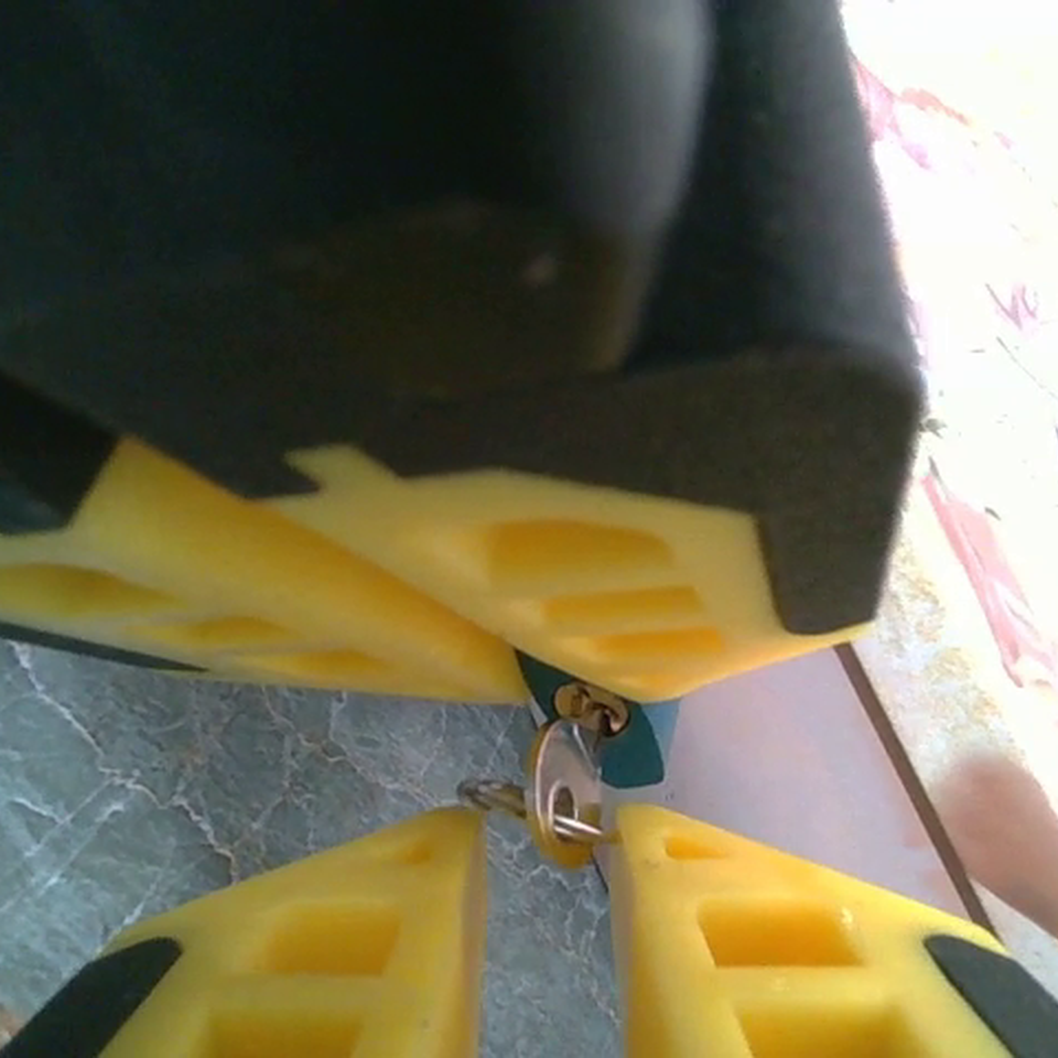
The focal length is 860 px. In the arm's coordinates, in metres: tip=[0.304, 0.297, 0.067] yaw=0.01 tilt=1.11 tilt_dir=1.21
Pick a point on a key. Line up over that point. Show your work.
Key: pixel (563, 790)
Going straight down, the gripper lands at: (552, 845)
Gap right in the picture: about -0.005 m
Gap up in the picture: about 0.003 m
Picture right, in the arm's axes = (cos(yaw), sin(yaw)) = (cos(0.01), sin(0.01)) = (1.000, 0.010)
Picture up, in the arm's axes = (-sin(yaw), cos(yaw)) = (-0.010, 1.000)
Move = gap right * picture right + gap up * picture up = -0.005 * (1.000, 0.010) + 0.003 * (-0.010, 1.000) = (-0.005, 0.003) m
Target = tip + move = (0.304, 0.297) + (-0.005, 0.003) = (0.299, 0.300) m
Length of the move = sqrt((-0.005)^2 + 0.003^2) = 0.006 m
Lined up before moving (within 0.02 m)? 0.006 < 0.02, so yes
